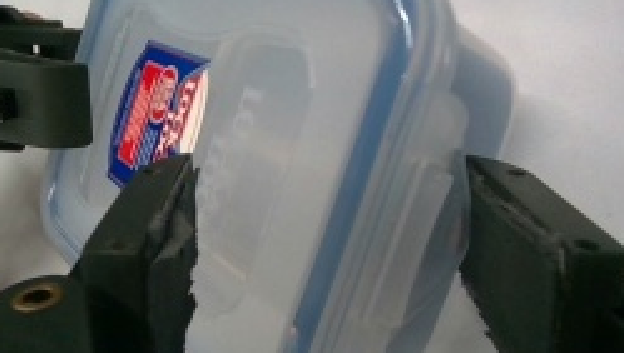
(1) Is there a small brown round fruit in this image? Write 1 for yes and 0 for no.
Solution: 0
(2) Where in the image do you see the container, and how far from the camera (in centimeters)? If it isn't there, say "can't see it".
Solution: x=304, y=156, 9 cm
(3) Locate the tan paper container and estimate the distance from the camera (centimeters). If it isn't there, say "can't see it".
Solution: can't see it
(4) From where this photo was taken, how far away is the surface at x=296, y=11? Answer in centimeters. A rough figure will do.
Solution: Somewhere near 9 cm.
